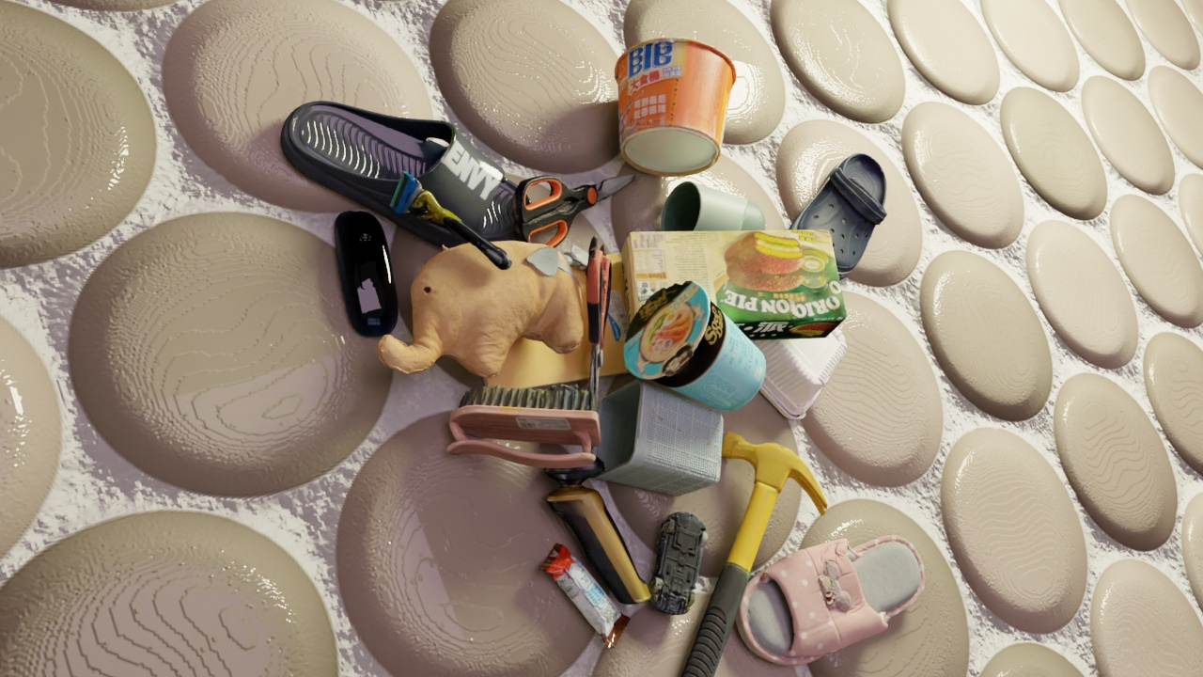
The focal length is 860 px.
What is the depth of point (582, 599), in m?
0.816
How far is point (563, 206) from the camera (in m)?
0.978
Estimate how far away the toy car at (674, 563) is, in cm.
88.4
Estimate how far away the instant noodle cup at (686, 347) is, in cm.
88.0
